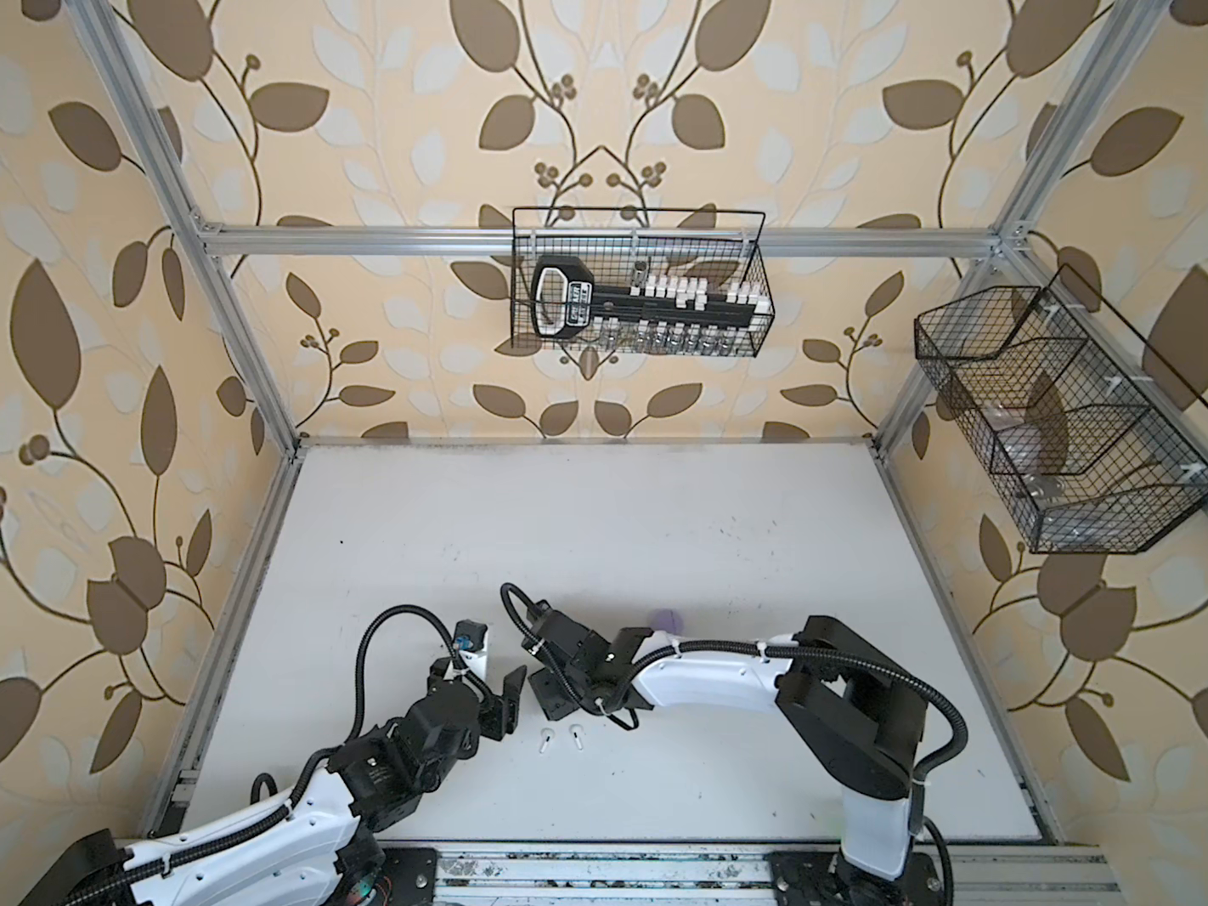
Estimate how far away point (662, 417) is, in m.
1.213
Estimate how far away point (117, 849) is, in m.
0.464
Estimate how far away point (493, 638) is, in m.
0.730
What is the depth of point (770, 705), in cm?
51.3
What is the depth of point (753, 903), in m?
0.740
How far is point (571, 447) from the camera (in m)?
1.236
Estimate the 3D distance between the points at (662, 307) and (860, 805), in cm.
61.6
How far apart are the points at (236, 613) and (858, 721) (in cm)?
95.1
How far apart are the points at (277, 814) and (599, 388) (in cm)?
86.3
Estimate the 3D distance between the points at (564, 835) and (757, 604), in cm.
45.2
